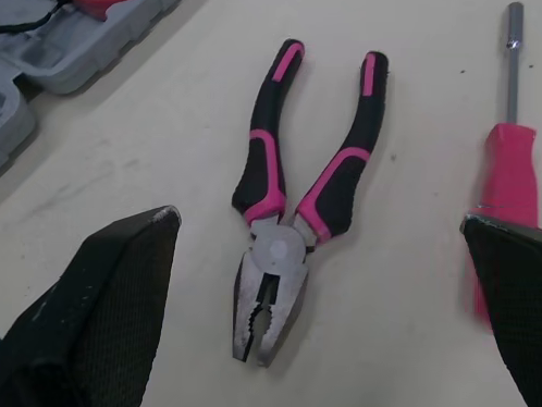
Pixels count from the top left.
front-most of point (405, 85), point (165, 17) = point (405, 85)
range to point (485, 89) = 202 millimetres
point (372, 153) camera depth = 196 millimetres
